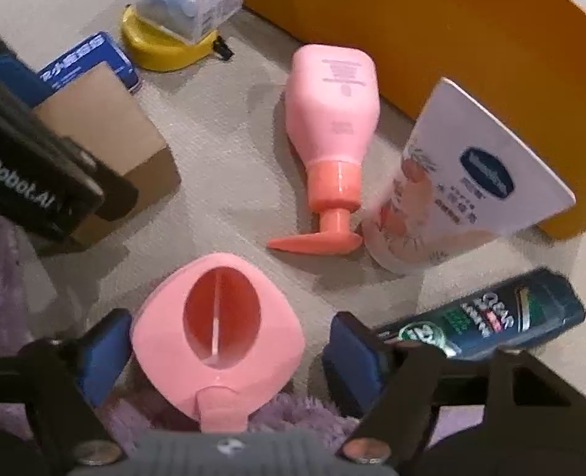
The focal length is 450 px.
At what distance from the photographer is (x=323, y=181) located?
0.192 metres

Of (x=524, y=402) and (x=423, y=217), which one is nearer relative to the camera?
(x=524, y=402)

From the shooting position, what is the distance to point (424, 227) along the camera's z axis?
166mm

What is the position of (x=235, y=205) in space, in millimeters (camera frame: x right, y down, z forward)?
(-27, -15, 216)

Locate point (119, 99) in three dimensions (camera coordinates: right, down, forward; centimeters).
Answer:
(-7.1, -5.8, 17.6)

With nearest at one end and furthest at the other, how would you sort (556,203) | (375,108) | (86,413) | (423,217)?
(86,413)
(556,203)
(423,217)
(375,108)

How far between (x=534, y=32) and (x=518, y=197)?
10.1 centimetres

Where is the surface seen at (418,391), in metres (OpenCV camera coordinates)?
(0.023, 0.028, 0.079)

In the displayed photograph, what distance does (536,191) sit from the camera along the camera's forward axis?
0.388 feet

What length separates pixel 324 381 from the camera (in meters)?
0.189

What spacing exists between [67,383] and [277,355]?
0.232 ft

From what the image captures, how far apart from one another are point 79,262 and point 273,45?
165 millimetres

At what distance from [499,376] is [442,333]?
10.4 cm

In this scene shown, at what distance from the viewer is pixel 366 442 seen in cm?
6.3

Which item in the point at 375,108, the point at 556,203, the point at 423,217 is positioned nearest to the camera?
the point at 556,203

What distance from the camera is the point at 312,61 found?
0.198 metres

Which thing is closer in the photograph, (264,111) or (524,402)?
(524,402)

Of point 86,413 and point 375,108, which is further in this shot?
point 375,108

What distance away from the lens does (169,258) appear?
200 millimetres

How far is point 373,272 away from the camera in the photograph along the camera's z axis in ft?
0.712

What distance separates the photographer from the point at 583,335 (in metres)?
0.257

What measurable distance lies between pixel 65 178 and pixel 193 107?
0.454 feet

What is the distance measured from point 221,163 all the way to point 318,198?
0.190ft
